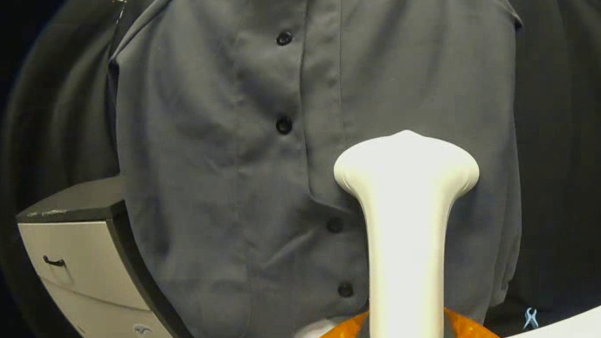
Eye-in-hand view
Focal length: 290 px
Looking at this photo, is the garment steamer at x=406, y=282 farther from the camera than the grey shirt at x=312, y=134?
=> No.
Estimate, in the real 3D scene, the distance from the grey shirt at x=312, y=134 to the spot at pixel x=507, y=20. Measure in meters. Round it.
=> About 0.23 meters.
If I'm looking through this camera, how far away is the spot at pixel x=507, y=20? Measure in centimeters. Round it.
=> I'd estimate 19 centimeters.
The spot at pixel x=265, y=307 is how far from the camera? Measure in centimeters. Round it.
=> 25 centimeters, roughly.
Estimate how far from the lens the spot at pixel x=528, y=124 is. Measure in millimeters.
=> It's about 780 millimeters away.
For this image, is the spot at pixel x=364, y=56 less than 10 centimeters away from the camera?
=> No.
